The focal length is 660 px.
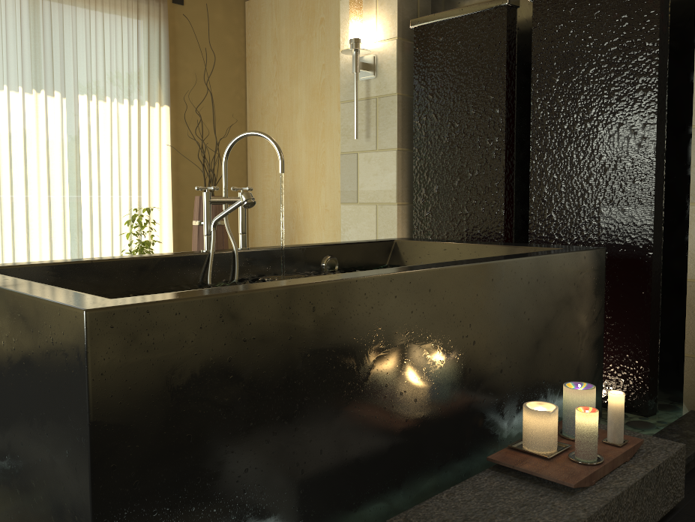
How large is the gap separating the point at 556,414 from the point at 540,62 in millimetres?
1883

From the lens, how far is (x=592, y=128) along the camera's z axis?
9.73 ft

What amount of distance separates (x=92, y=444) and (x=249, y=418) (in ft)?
1.15

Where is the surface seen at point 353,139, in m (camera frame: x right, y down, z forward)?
(0.04, -0.73, 3.99)

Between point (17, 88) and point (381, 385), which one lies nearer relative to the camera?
point (381, 385)

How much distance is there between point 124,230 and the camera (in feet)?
14.9

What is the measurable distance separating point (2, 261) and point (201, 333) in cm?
321

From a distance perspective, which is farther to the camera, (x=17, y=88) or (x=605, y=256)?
(x=17, y=88)

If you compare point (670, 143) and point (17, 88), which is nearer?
point (670, 143)

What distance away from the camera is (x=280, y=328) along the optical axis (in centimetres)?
150

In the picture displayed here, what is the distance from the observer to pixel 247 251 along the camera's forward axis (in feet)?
8.60

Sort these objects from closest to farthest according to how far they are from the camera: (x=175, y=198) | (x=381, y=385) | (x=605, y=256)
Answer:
(x=381, y=385) → (x=605, y=256) → (x=175, y=198)

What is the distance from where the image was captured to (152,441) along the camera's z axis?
1290 millimetres

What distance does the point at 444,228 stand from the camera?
11.7 ft

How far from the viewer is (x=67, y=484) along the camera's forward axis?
4.21ft

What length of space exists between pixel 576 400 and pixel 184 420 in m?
1.17

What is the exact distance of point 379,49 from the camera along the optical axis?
380cm

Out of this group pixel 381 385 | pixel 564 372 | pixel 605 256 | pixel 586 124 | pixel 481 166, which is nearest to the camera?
pixel 381 385

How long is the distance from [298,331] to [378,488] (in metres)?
0.54

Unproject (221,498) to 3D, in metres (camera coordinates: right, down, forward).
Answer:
(-0.27, 0.50, 1.41)

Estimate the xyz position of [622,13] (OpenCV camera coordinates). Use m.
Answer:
(1.18, -1.06, 2.84)

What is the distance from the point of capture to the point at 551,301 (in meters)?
2.38

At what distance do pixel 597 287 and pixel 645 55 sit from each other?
1.02 metres
